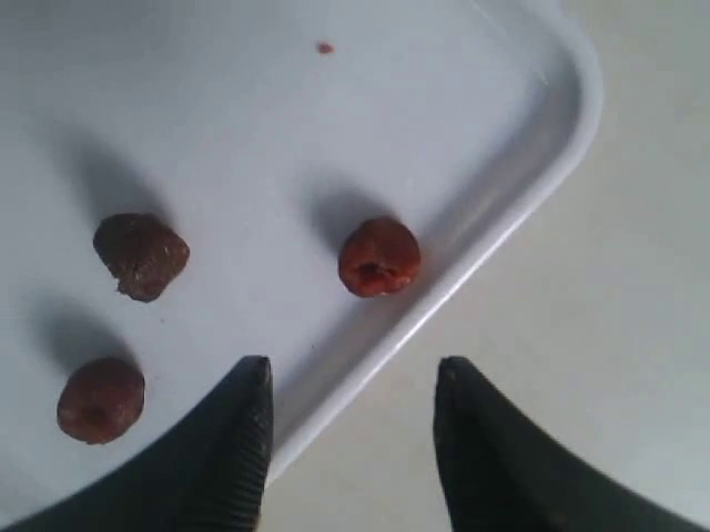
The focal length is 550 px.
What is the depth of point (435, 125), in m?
0.17
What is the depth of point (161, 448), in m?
0.08
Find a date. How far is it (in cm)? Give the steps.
Location: (381, 256)
Opposite edges: (349, 291), (409, 231)
Size in pixels = sqrt((409 - 349)^2 + (291 - 231)^2) = 85 px
Real size ≈ 2.7 cm
Distance from the camera = focal length * real size / size in pixels = 550 * 2.7 / 85 = 17.5 cm
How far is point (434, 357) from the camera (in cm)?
18.8
